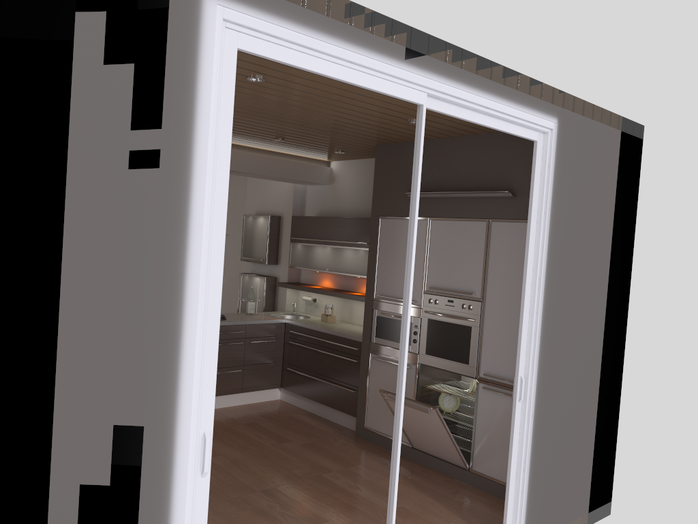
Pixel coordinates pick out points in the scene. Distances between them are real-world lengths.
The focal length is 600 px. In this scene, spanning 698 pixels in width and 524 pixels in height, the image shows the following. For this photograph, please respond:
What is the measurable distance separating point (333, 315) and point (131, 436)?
4850mm

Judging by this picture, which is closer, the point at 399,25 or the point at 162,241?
the point at 162,241

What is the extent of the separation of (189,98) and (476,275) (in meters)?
3.09

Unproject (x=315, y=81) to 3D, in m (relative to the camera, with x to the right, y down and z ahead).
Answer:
(-0.19, -1.03, 3.46)

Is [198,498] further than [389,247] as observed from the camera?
No

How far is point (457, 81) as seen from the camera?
3.00 metres

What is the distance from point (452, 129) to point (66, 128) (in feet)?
10.7

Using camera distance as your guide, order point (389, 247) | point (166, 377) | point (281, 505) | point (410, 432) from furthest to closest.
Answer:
1. point (389, 247)
2. point (410, 432)
3. point (281, 505)
4. point (166, 377)

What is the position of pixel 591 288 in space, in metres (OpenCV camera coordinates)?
(1.63, 0.18, 4.08)

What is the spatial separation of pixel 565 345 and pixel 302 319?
3357 mm

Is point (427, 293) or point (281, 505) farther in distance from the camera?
point (427, 293)

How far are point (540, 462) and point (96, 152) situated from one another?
3197 mm

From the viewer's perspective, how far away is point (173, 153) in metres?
2.05

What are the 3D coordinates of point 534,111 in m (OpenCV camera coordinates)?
(1.06, -0.86, 3.47)

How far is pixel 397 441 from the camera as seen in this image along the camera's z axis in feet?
9.70

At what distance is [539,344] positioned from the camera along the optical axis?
3.69 m

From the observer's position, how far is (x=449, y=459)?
4783 millimetres

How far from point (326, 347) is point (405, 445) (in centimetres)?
135

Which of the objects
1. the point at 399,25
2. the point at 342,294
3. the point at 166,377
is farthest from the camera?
the point at 342,294

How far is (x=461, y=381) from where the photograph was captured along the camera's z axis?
5.41 meters

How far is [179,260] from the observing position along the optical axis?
2091 millimetres

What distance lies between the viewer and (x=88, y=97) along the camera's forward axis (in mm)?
1856

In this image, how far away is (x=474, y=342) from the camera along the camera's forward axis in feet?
15.3
